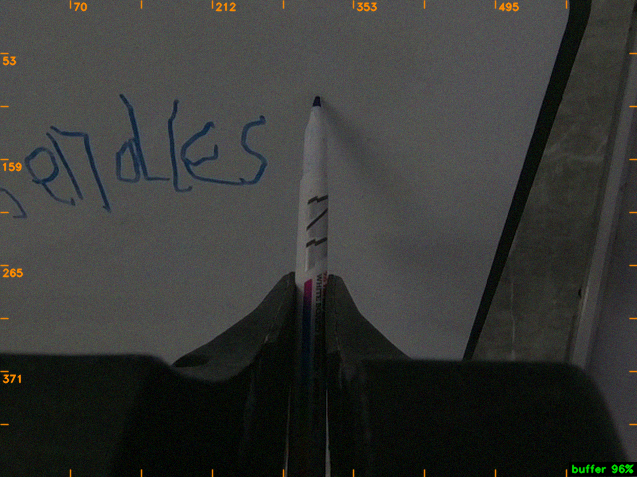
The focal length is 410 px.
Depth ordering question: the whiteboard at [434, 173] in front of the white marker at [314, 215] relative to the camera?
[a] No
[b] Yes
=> [a]
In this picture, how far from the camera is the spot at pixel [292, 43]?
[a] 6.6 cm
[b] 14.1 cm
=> [b]
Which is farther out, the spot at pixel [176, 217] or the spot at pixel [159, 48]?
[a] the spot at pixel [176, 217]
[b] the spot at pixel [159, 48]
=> [a]
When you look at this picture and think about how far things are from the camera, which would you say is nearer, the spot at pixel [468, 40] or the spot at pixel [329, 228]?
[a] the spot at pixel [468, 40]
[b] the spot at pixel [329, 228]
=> [a]
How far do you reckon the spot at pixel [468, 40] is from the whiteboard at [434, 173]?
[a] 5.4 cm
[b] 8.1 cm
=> [a]
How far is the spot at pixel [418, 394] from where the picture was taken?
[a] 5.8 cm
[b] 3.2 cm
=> [b]
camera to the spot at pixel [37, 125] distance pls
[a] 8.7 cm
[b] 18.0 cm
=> [b]
